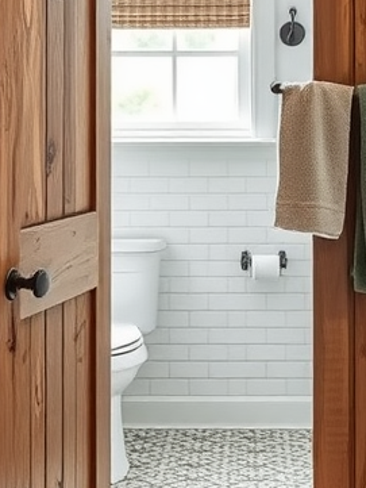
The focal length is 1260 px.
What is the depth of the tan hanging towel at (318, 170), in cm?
316.6
